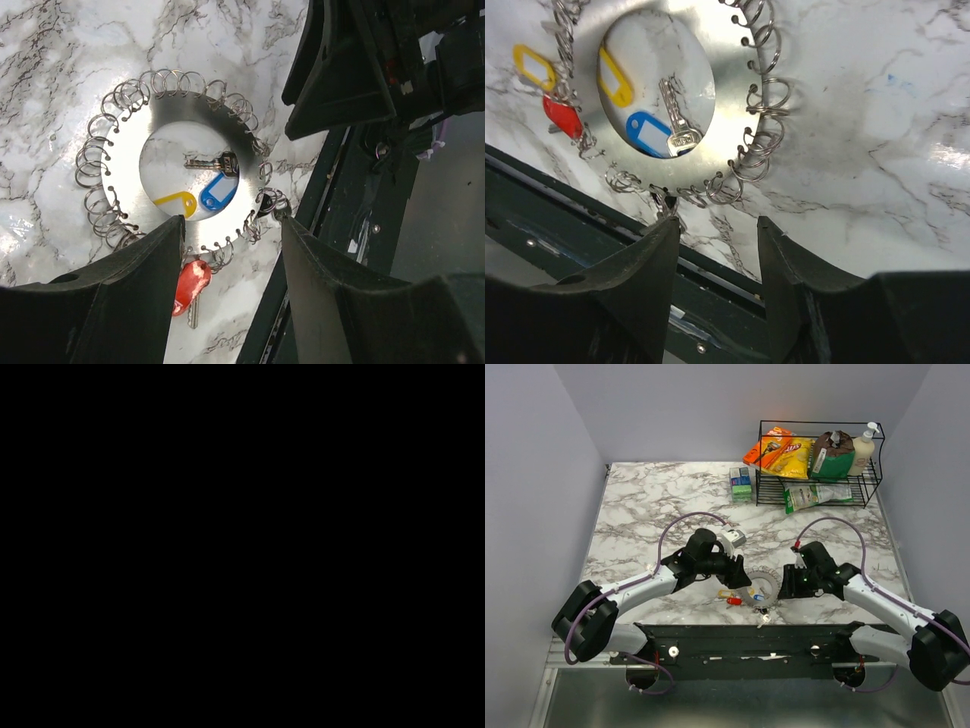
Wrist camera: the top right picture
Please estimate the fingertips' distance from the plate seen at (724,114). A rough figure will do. My estimate: 6 cm.
